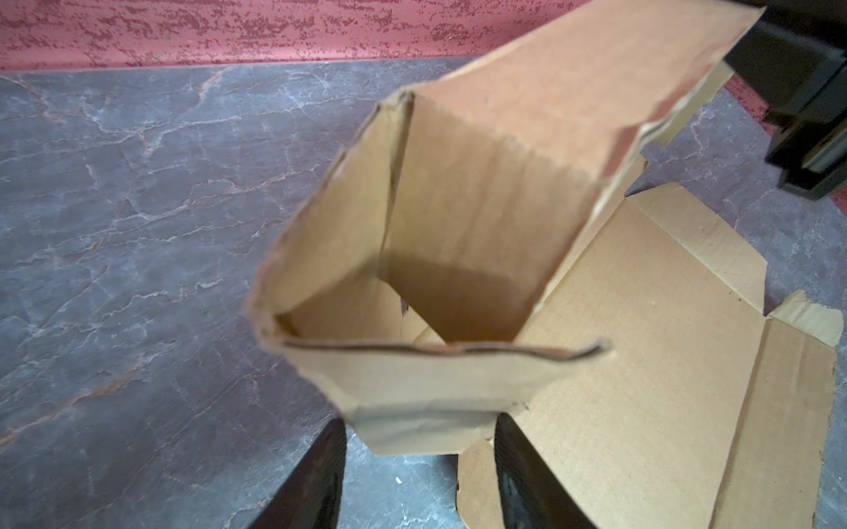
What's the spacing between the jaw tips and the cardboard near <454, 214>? 2.6 inches
